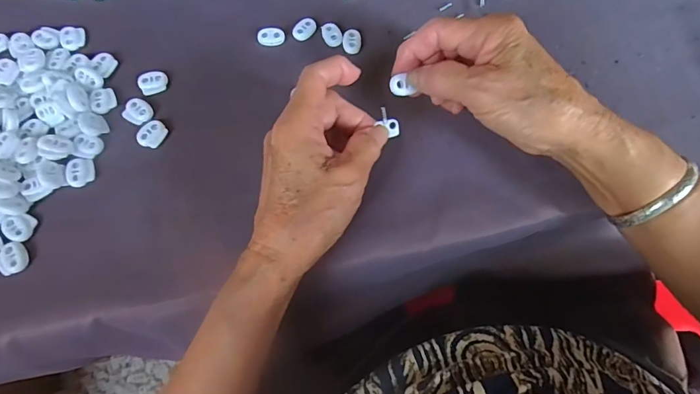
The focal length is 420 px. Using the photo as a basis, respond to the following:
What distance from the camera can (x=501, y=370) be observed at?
268 millimetres

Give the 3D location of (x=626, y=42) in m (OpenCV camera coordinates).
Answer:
(0.240, -0.134, 0.356)

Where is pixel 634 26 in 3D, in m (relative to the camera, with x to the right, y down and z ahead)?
(0.250, -0.150, 0.360)

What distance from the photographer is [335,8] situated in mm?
365

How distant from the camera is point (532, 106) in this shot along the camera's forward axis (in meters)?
0.245

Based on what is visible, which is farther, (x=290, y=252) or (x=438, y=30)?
(x=438, y=30)

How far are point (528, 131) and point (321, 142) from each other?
0.127m

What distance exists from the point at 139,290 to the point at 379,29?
27.9cm

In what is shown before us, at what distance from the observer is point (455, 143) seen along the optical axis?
32.1 centimetres

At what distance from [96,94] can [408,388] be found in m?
0.322

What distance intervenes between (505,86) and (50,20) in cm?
37.9

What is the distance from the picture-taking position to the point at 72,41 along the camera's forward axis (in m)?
0.361

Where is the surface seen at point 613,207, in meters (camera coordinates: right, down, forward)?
(0.173, 0.007, 0.272)

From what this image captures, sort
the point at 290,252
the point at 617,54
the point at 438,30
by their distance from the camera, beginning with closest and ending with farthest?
the point at 290,252 < the point at 438,30 < the point at 617,54

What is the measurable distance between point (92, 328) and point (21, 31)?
26.0 cm

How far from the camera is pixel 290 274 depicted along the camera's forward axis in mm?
241

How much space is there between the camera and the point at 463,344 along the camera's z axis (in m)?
0.290

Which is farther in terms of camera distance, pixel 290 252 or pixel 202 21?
pixel 202 21

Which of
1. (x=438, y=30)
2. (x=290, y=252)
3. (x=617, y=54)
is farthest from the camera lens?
(x=617, y=54)

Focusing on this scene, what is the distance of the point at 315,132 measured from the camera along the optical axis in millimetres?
254

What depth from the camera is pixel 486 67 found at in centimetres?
25.6

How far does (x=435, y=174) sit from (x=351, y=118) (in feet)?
0.248

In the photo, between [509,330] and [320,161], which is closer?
[320,161]
